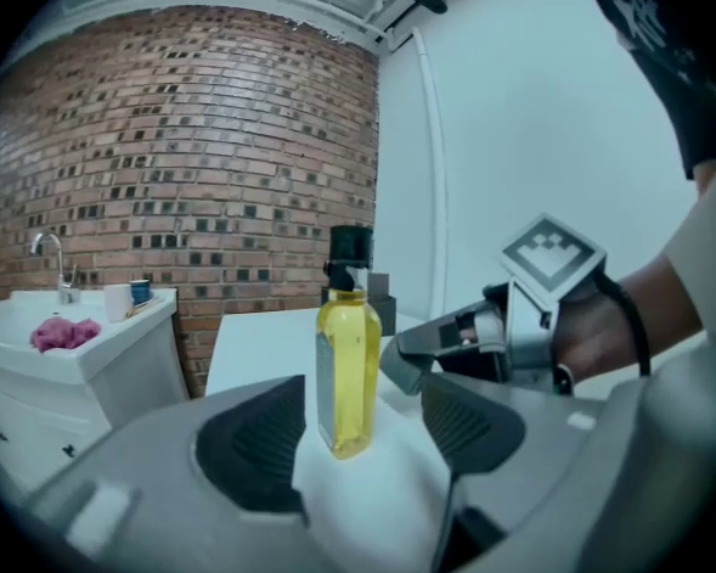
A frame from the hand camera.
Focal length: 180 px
Query: The spot at (224, 287): less than 9.7 inches from camera?
Result: No.
Query: How long would a straight line from the spot at (514, 245) to the spot at (421, 291) be? Answer in inches.
Result: 22.0 inches.
Query: Depth comparison between the spot at (304, 369) and the spot at (276, 303): which is farther?
Result: The spot at (276, 303).
Query: Estimate depth: the spot at (421, 291). Answer in inches.
Result: 25.8 inches.
